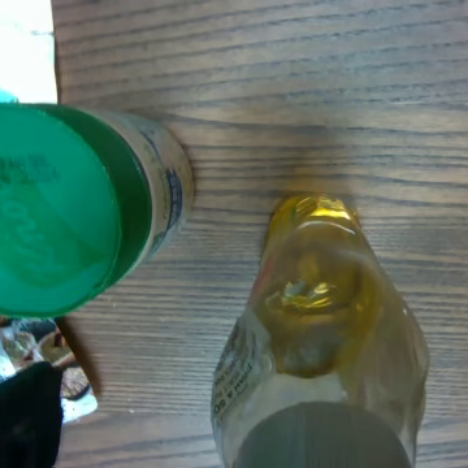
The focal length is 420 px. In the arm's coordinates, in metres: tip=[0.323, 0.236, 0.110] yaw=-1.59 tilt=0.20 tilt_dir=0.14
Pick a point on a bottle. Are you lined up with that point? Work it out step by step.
Bottle: at (320, 376)
Where the gripper would land: (289, 249)
Offset right in the image ≈ 0.008 m
Offset up in the image ≈ 0.015 m (measured in the arm's xy plane; from this camera angle, the point appears below the landing spot)
Image right, in the arm's axes = (cos(yaw), sin(yaw)) = (cos(-1.59), sin(-1.59)) = (-0.019, -1.000)
Image up, in the arm's axes = (-sin(yaw), cos(yaw)) = (1.000, -0.019)
Move = offset right * image right + offset up * image up = 0.008 * (-0.019, -1.000) + 0.015 * (1.000, -0.019) = (0.015, -0.008) m
Target = tip + move = (0.323, 0.236) + (0.015, -0.008) = (0.338, 0.228) m
Distance to move = sqrt(0.015^2 + (-0.008)^2) = 0.017 m
Lined up (within 0.02 m)? 0.017 < 0.02, so yes
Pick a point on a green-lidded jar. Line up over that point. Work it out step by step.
Green-lidded jar: at (52, 183)
Where the gripper would land: (289, 249)
Offset right in the image ≈ -0.068 m
Offset up in the image ≈ 0.042 m
Image right, in the arm's axes = (cos(yaw), sin(yaw)) = (cos(-1.59), sin(-1.59)) = (-0.019, -1.000)
Image up, in the arm's axes = (-sin(yaw), cos(yaw)) = (1.000, -0.019)
Move = offset right * image right + offset up * image up = -0.068 * (-0.019, -1.000) + 0.042 * (1.000, -0.019) = (0.043, 0.067) m
Target = tip + move = (0.323, 0.236) + (0.043, 0.067) = (0.366, 0.303) m
Distance to move = sqrt(0.043^2 + 0.067^2) = 0.080 m
Lined up before the move (within 0.02 m)? 0.080 >= 0.02, so no
